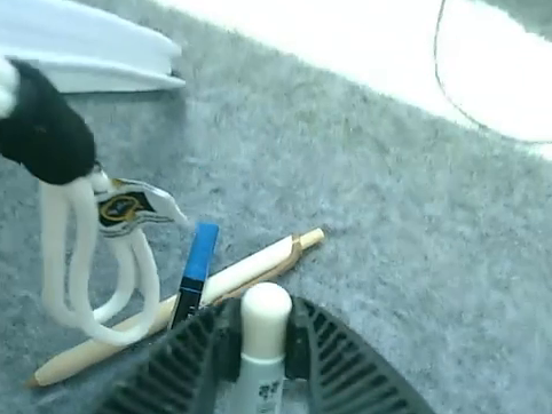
less depth (the black toggle located at (38, 129) vs the blue pen located at (198, 267)) - the black toggle
the spot at (247, 225)–the white marker located at (252, 409) distance - 12.6 cm
the beige pen located at (244, 272) depth (from camera) - 22.9 cm
the carpet located at (460, 285) depth from viewpoint - 23.0 cm
the white marker located at (252, 409) distance from viewpoint - 12.6 cm
the blue pen located at (198, 267)–the spot at (432, 32) distance - 17.2 cm
